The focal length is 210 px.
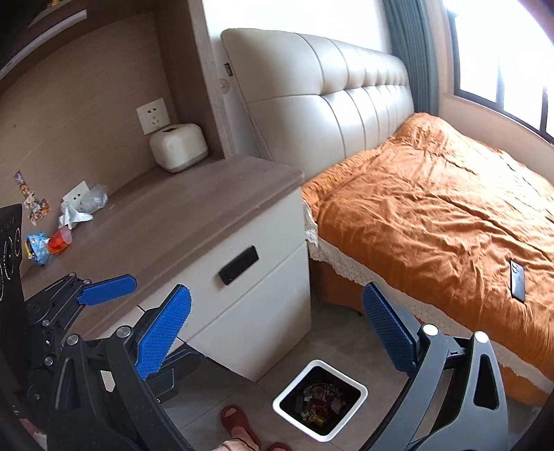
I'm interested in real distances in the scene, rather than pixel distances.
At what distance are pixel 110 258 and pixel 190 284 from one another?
0.470 ft

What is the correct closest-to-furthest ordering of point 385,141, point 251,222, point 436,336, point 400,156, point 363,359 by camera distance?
point 436,336, point 251,222, point 363,359, point 400,156, point 385,141

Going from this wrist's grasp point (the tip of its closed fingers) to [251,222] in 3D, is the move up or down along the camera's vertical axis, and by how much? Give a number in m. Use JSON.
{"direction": "up", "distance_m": 0.045}

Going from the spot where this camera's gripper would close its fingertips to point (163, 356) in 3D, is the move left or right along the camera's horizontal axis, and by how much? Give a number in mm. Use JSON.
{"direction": "left", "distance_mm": 51}

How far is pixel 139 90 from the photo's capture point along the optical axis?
0.399 meters

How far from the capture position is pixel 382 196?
68.7 centimetres

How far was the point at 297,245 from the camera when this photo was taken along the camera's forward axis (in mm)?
451

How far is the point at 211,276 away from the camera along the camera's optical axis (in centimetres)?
30.7

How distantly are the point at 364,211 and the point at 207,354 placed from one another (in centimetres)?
59.3

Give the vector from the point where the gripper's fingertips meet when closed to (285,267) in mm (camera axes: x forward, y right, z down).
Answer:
(319, 19, 49)

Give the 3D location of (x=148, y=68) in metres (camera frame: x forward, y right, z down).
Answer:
(0.378, -0.351, -0.438)

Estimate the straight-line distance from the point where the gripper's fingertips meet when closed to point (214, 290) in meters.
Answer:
0.229

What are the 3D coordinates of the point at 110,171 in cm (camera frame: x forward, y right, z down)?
(44.0, -45.8, -15.6)

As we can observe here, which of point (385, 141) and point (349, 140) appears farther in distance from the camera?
point (385, 141)

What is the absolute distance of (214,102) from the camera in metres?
0.372

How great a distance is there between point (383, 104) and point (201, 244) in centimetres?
121.8

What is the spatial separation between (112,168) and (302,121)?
0.582m

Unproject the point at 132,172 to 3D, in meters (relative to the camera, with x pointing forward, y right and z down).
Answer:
(0.493, -0.410, -0.158)

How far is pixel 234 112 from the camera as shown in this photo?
57.7 cm

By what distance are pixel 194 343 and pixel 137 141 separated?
0.529 meters

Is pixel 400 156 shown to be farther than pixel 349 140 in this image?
Yes

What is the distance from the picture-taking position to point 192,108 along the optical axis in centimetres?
42.9

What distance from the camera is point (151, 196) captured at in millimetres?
384

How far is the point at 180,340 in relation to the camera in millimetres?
311

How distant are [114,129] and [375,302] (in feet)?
2.114

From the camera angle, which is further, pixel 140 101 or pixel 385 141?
pixel 385 141

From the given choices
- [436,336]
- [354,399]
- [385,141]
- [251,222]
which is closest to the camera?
[436,336]
